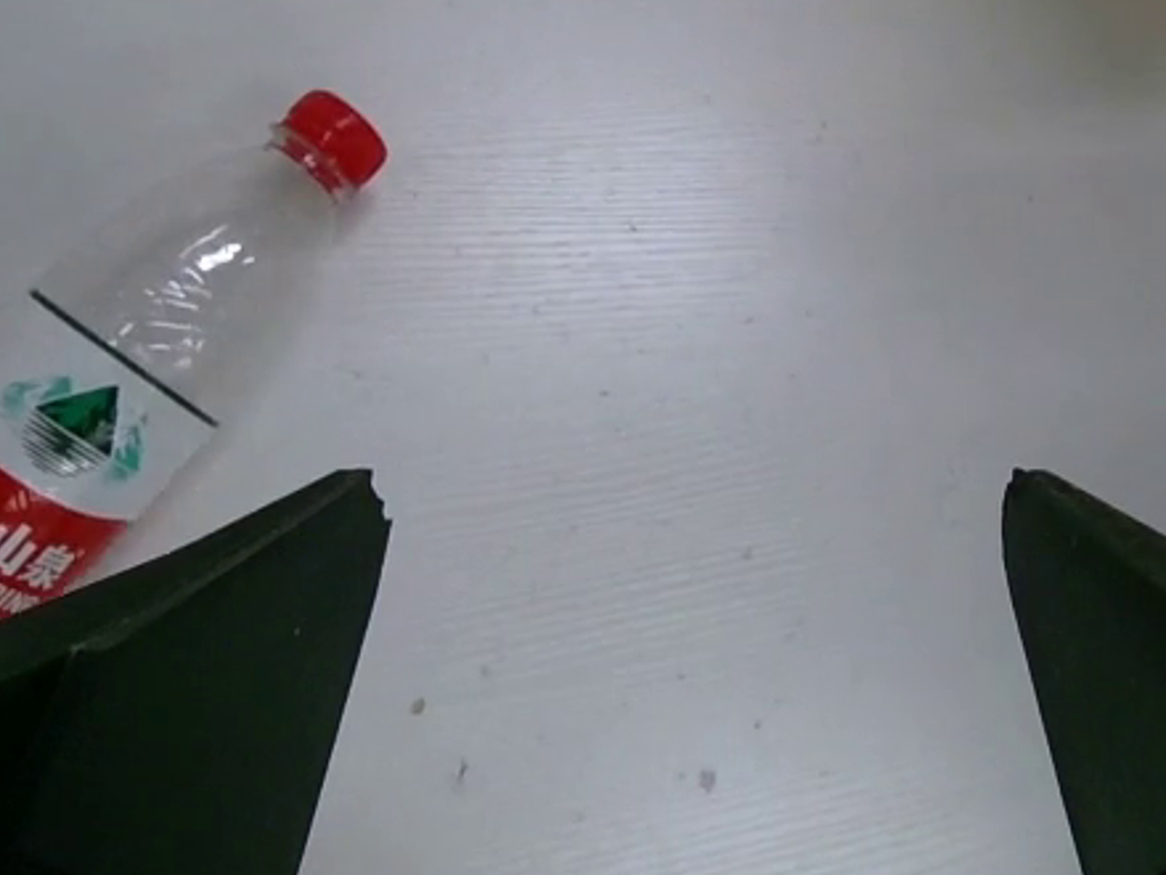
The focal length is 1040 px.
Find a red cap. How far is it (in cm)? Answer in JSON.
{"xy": [353, 152], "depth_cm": 32.4}
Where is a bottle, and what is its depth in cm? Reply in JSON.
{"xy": [6, 483], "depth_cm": 26.5}
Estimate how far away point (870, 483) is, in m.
0.414
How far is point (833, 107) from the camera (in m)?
0.428
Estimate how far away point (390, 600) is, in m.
0.349
